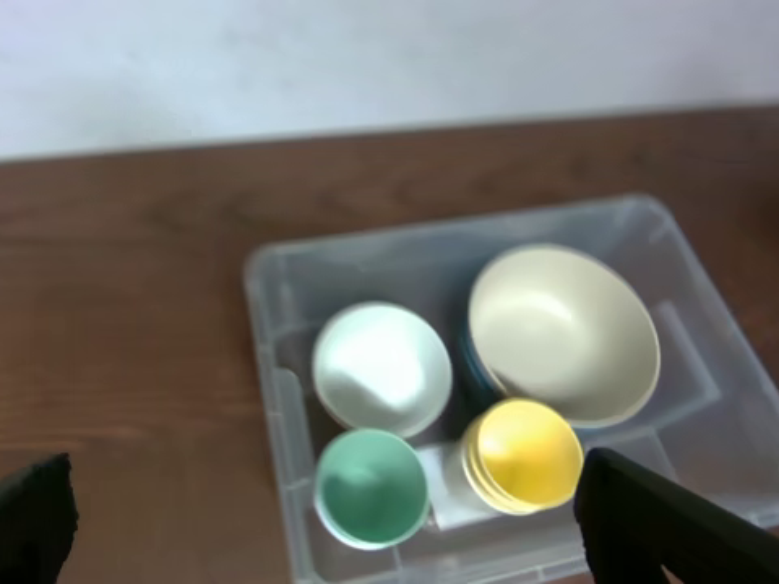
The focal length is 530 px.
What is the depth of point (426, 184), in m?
0.65
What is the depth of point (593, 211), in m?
0.47
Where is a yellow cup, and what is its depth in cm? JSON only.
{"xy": [523, 448], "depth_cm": 42.0}
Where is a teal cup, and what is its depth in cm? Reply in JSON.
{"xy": [370, 479], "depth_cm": 39.1}
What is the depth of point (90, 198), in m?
0.61
